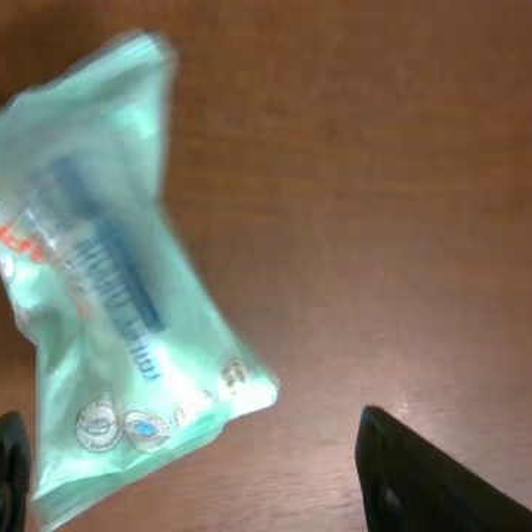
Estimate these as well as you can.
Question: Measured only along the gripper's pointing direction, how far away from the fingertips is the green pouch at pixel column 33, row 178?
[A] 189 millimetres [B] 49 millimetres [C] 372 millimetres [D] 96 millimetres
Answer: [B] 49 millimetres

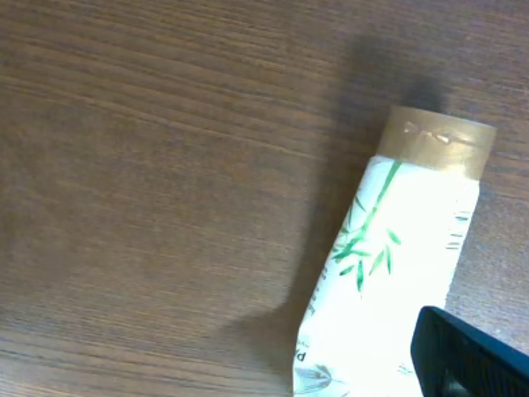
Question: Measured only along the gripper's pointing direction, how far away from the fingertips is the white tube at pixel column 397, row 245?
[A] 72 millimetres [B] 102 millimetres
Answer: [B] 102 millimetres

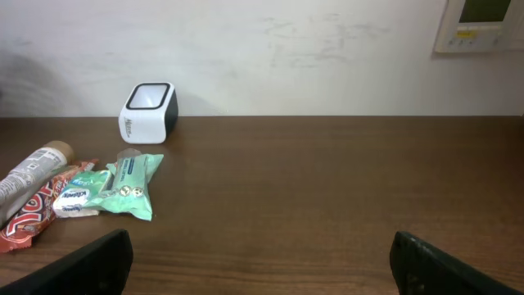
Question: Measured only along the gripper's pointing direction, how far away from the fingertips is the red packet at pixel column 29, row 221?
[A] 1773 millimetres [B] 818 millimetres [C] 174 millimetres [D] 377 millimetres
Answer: [C] 174 millimetres

